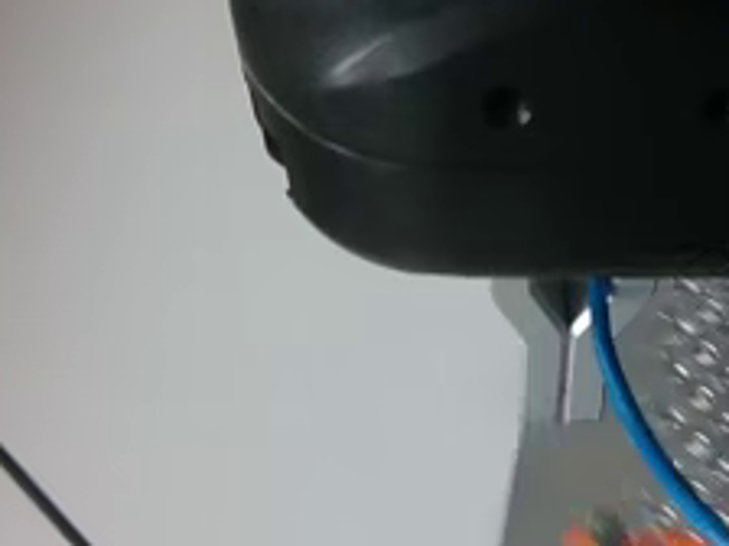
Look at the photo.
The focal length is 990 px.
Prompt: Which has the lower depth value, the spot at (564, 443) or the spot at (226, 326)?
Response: spot at (564, 443)

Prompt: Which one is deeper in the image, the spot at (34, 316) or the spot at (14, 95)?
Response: spot at (14, 95)

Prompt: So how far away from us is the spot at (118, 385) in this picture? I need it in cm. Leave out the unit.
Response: 47.1

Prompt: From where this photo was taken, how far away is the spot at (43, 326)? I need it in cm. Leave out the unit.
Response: 50.3

